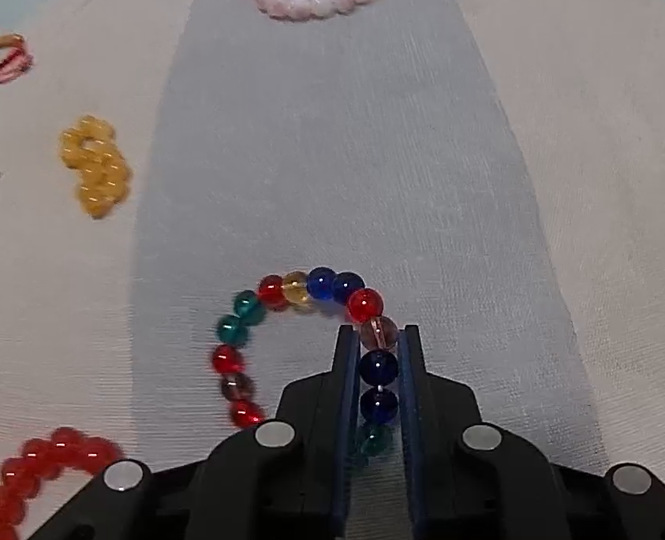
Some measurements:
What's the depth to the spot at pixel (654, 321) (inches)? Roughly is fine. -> 5 in.
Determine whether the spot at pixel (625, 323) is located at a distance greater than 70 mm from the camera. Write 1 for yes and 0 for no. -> 1
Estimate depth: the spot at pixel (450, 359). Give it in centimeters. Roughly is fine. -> 14 cm.
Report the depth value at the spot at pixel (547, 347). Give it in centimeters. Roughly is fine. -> 14 cm.
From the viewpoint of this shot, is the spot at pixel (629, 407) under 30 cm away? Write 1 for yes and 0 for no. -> 1
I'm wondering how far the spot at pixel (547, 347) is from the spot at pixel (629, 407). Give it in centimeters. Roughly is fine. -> 3 cm.
